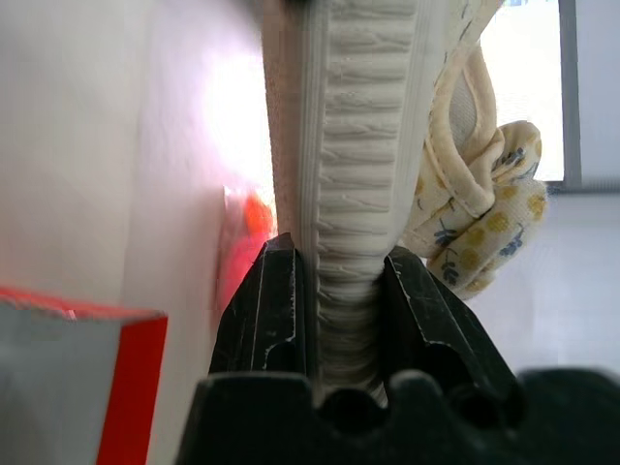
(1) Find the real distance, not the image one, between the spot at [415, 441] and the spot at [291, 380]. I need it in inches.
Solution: 0.7 in
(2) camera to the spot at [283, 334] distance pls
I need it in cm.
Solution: 6.1 cm
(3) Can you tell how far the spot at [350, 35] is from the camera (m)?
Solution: 0.061 m
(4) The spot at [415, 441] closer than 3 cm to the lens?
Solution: no
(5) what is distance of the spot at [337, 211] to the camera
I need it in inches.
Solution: 2.8 in
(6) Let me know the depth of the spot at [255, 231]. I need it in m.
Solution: 0.398 m
